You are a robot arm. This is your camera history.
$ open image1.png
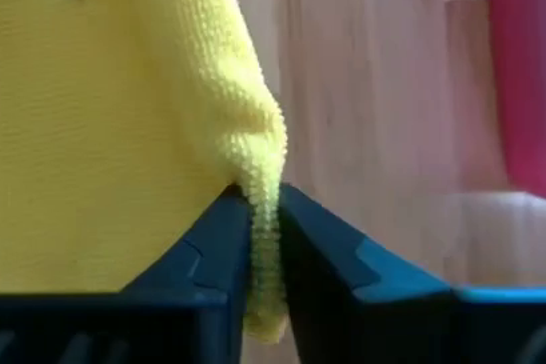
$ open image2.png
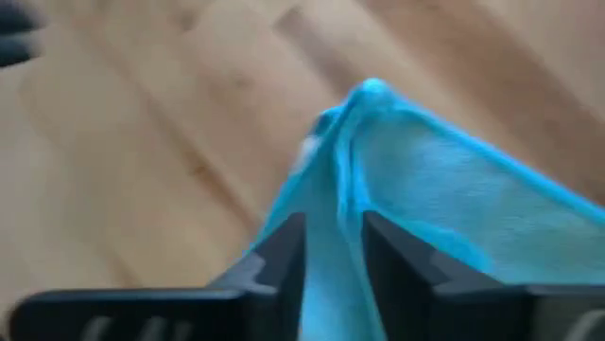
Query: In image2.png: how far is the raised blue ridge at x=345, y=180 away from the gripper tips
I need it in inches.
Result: 2.2
